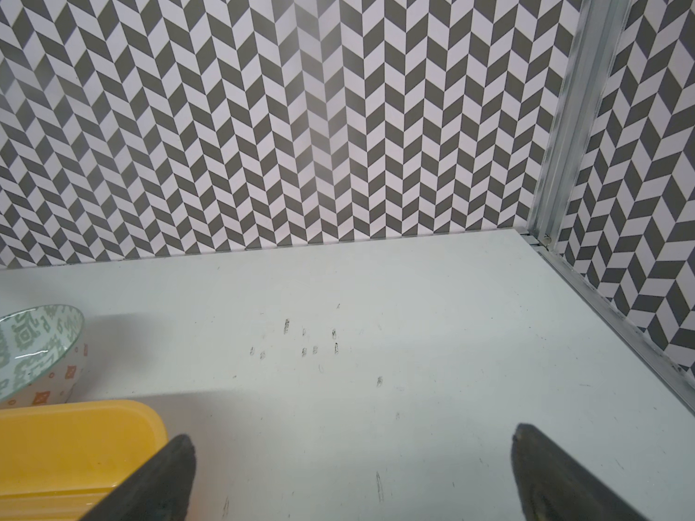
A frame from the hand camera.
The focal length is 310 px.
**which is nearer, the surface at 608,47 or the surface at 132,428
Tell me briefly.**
Going with the surface at 132,428.

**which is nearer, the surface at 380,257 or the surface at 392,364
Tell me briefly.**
Going with the surface at 392,364.

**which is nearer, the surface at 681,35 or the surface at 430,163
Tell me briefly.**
Going with the surface at 681,35.

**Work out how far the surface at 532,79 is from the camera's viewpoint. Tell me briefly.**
Approximately 403mm.

